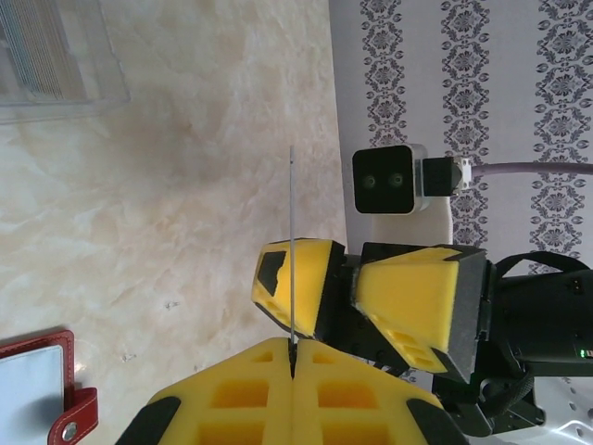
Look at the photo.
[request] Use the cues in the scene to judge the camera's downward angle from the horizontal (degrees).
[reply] 27 degrees
